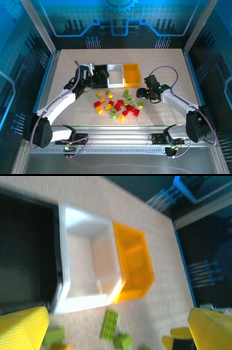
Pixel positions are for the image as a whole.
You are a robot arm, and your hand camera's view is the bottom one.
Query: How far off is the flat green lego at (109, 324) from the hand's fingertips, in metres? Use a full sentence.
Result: Measured from the fingertips, the flat green lego at (109, 324) is 0.248 m away.
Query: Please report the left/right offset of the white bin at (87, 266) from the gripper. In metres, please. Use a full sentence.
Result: Relative to the jaws, the side-to-side position of the white bin at (87, 266) is 0.073 m left.
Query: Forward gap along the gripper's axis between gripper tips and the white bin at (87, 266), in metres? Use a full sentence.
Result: The approach depth from the fingertips to the white bin at (87, 266) is about 0.224 m.
